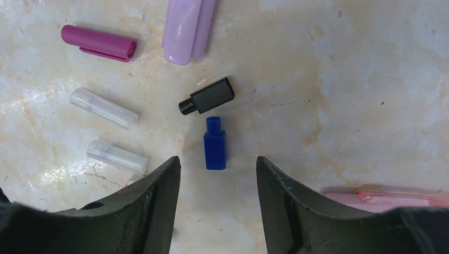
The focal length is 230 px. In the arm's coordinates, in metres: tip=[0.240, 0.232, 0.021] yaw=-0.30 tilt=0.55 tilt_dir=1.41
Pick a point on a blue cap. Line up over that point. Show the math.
Blue cap: at (214, 135)
Going straight down, the gripper lands at: (218, 160)
Offset right in the image ~ -0.002 m
Offset up in the image ~ 0.018 m
Image right, in the arm's axes = (cos(yaw), sin(yaw)) = (cos(-0.30), sin(-0.30)) = (0.955, -0.296)
Image up, in the arm's axes = (-sin(yaw), cos(yaw)) = (0.296, 0.955)
Move = offset right * image right + offset up * image up = -0.002 * (0.955, -0.296) + 0.018 * (0.296, 0.955) = (0.003, 0.018) m
New position = tip + move = (0.240, 0.232) + (0.003, 0.018) = (0.243, 0.250) m
Distance to move = sqrt(0.003**2 + 0.018**2) = 0.018 m
Already lined up (within 0.02 m)? 0.018 < 0.02, so yes
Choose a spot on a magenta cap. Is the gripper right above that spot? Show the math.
Magenta cap: at (114, 47)
Going straight down, the gripper lands at: (218, 160)
Offset right in the image ~ -0.059 m
Offset up in the image ~ 0.070 m
Image right, in the arm's axes = (cos(yaw), sin(yaw)) = (cos(-0.30), sin(-0.30)) = (0.955, -0.296)
Image up, in the arm's axes = (-sin(yaw), cos(yaw)) = (0.296, 0.955)
Move = offset right * image right + offset up * image up = -0.059 * (0.955, -0.296) + 0.070 * (0.296, 0.955) = (-0.036, 0.084) m
New position = tip + move = (0.240, 0.232) + (-0.036, 0.084) = (0.204, 0.316) m
Distance to move = sqrt((-0.036)**2 + 0.084**2) = 0.091 m
Lined up (within 0.02 m)? 0.091 >= 0.02, so no
